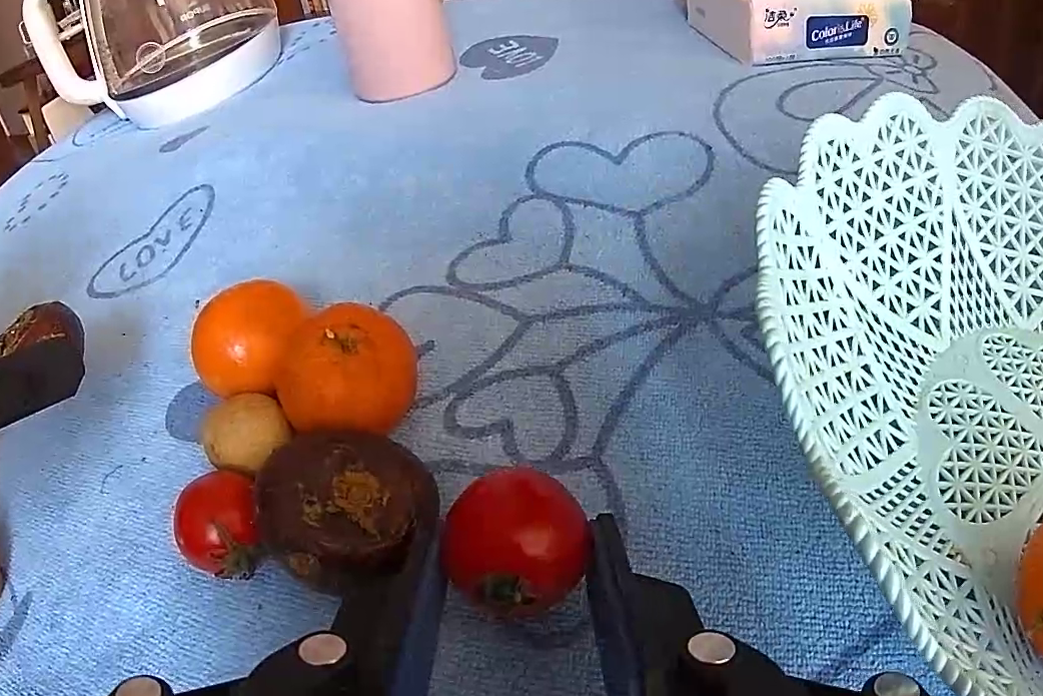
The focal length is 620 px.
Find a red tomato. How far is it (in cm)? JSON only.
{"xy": [514, 541], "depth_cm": 11.1}
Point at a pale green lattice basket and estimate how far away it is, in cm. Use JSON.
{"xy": [918, 245], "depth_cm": 16.1}
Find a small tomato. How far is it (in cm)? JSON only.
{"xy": [213, 525], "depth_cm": 13.3}
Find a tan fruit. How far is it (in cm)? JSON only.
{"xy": [243, 430], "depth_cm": 15.3}
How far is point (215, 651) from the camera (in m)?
0.130
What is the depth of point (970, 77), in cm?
28.3
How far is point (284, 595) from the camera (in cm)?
13.9
